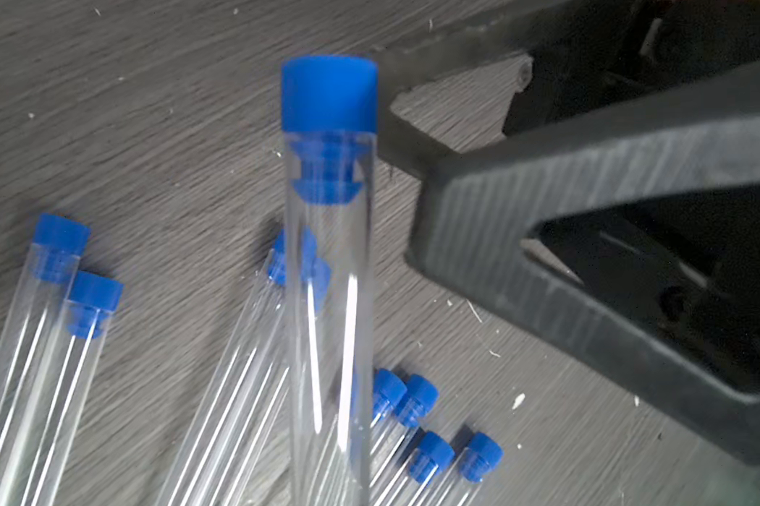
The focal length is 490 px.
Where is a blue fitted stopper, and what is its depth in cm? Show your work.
Pixel: (95, 294)
Endpoints: (82, 337), (100, 276)
Apparent size = √((100 - 82)² + (337 - 276)²) = 64 px
Actual size ≈ 2.1 cm
Depth = focal length × actual size / apparent size = 490 × 2.1 / 64 = 16.1 cm
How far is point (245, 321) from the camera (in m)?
0.200
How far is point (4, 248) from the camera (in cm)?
16.5
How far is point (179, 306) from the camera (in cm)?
18.9
